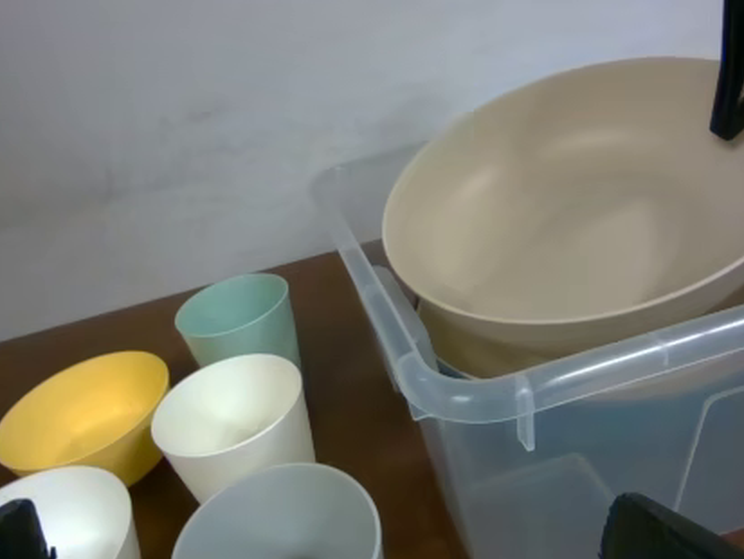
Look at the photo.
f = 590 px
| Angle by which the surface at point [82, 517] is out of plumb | 32° |
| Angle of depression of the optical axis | 27° |
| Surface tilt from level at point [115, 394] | 58° |
